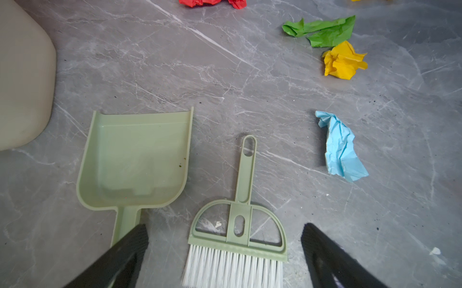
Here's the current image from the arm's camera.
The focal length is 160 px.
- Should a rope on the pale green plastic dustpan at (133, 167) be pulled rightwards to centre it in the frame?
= yes
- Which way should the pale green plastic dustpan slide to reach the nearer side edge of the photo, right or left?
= left
